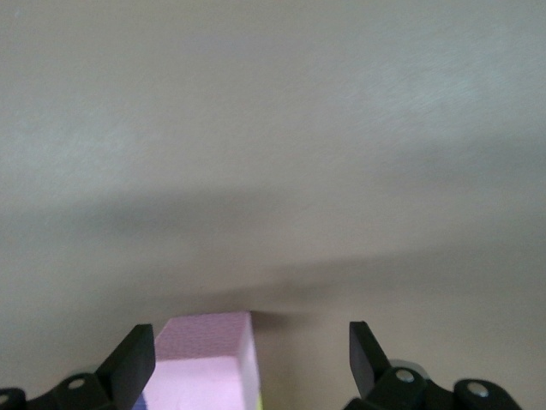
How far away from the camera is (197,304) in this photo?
0.814 feet

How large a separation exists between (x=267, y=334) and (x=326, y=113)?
0.545ft

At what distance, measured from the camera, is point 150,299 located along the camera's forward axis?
0.25 metres

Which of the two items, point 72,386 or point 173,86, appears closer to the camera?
point 72,386

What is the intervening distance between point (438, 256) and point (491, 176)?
0.07m

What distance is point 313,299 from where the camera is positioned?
24.4cm

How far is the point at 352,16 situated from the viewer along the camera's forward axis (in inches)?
8.38

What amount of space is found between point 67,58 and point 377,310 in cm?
28.1

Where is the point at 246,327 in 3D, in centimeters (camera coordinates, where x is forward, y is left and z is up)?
(22.9, 1.8, -8.5)

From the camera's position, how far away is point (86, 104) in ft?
0.75

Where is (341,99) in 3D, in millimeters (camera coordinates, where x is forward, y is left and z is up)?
(221, -46, 71)

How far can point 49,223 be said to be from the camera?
0.24m

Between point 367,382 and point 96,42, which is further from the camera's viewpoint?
point 96,42

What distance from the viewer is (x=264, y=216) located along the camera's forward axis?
236mm

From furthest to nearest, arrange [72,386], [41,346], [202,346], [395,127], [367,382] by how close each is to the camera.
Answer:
[41,346] → [395,127] → [202,346] → [367,382] → [72,386]

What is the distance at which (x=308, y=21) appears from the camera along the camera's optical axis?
0.703ft

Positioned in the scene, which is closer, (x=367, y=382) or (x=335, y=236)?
(x=367, y=382)

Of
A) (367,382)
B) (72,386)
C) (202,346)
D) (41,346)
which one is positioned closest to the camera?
(72,386)

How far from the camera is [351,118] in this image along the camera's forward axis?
0.22 m

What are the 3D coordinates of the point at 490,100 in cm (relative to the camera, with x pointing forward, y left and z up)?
(21.8, -14.5, 6.9)

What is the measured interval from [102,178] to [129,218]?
0.110 feet

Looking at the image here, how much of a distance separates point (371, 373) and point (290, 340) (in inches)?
5.66

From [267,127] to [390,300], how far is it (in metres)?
0.15
